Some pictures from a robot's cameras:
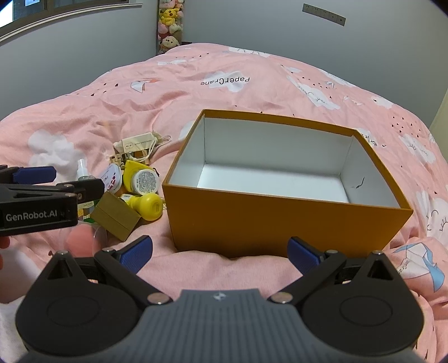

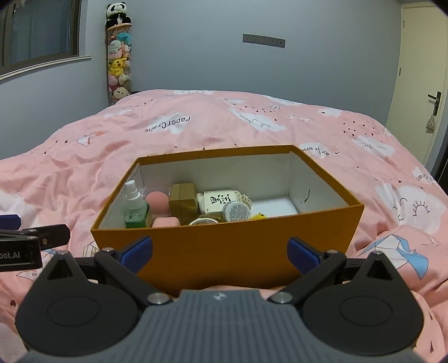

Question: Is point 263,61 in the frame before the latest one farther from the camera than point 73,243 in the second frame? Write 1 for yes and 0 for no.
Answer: 1

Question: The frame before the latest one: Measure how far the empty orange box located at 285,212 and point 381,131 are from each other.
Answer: 75.5 cm

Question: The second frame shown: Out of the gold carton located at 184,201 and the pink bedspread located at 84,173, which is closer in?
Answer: the gold carton

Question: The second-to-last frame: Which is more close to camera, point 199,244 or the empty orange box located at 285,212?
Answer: the empty orange box located at 285,212

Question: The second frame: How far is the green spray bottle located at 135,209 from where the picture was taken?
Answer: 27.0 cm

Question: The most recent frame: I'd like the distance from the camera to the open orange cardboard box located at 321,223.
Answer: 19.4 cm

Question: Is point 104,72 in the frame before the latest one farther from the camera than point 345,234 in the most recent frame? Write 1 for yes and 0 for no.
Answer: 1

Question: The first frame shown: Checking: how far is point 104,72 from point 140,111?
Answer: 141.6 cm

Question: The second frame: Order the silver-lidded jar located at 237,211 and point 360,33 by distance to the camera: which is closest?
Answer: the silver-lidded jar located at 237,211

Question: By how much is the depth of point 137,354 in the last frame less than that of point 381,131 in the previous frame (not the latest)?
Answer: 59.4 cm

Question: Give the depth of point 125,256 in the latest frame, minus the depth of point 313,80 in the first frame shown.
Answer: -74.3 cm

